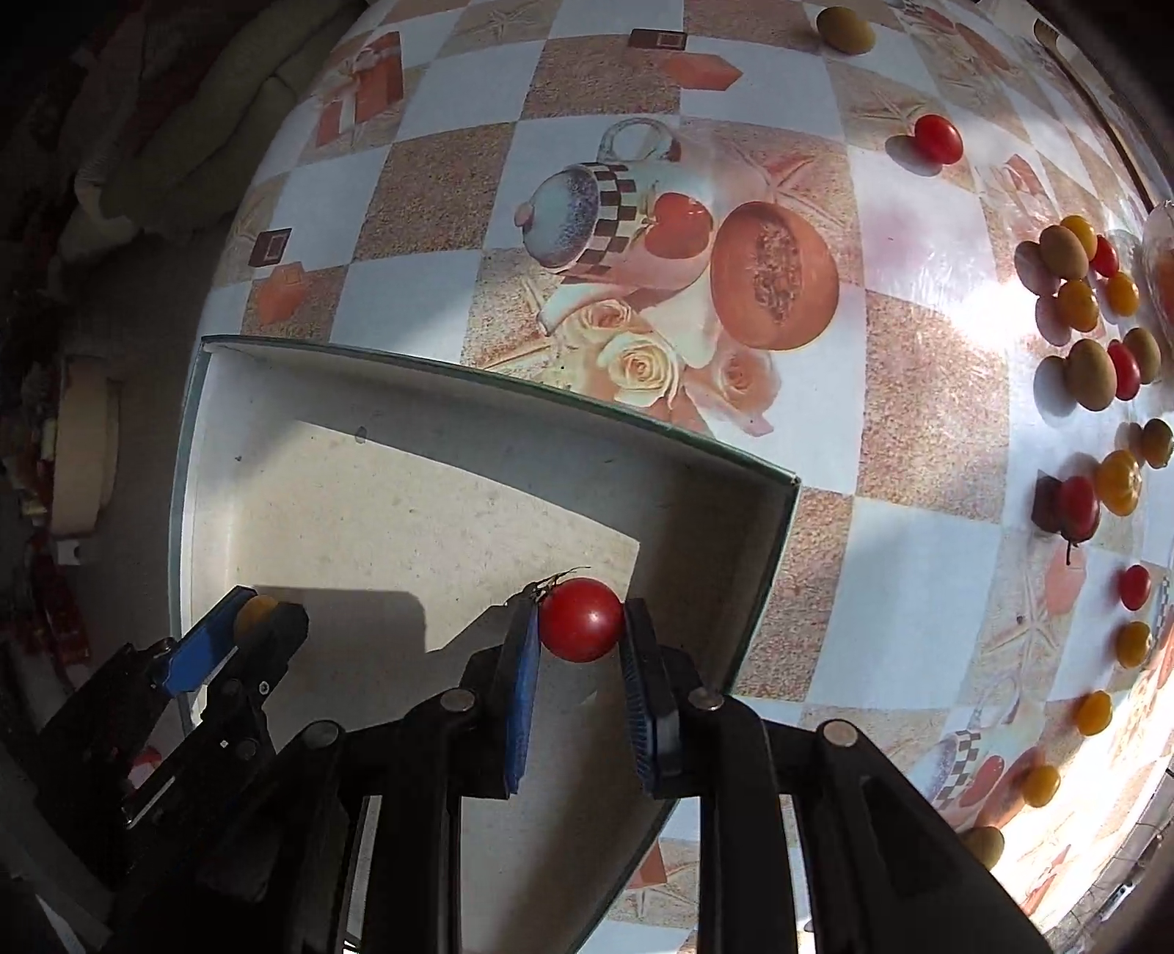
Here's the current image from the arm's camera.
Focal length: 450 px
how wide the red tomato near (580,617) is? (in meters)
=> It's about 0.021 meters across.
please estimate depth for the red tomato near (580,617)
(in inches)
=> Approximately 4.3 inches.
